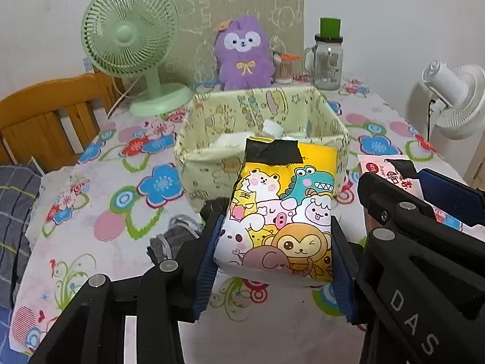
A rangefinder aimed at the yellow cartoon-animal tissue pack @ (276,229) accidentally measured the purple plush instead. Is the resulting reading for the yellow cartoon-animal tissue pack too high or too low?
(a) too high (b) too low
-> (a) too high
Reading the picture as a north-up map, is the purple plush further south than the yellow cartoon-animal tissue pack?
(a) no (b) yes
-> (a) no
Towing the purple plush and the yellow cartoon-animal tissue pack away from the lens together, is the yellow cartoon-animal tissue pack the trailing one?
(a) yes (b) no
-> (a) yes
